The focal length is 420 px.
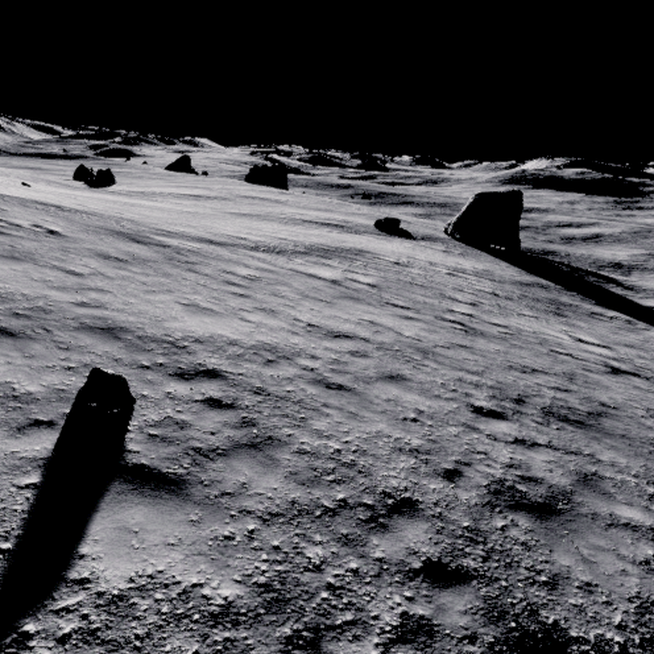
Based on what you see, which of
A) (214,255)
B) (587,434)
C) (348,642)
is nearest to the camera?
(348,642)

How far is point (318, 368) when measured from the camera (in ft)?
29.3

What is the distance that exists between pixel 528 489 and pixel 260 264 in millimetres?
12348

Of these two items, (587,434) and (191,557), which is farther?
(587,434)

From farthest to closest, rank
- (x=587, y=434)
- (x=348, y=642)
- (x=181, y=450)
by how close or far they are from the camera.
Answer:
1. (x=587, y=434)
2. (x=181, y=450)
3. (x=348, y=642)

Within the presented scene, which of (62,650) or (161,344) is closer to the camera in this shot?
(62,650)

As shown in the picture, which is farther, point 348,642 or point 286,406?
point 286,406

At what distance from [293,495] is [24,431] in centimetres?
342

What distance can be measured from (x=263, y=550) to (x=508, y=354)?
10750mm

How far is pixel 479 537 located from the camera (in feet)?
17.8

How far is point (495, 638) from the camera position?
416cm

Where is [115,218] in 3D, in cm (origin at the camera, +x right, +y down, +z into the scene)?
(-908, -460, 1903)

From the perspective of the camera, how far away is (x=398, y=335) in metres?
12.2

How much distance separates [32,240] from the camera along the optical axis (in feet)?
39.4

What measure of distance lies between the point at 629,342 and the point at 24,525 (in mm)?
22953

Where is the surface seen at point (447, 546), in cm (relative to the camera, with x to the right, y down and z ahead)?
(156, 284, 517)

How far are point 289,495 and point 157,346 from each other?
14.0ft

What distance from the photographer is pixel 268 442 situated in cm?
630

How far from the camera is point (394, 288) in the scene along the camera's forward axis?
17800mm

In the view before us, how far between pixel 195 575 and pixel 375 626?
186cm

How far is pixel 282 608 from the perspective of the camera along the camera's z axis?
3953 millimetres

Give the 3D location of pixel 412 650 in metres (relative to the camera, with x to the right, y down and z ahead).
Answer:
(0.83, 3.17, 3.86)

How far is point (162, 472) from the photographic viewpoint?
5.24m
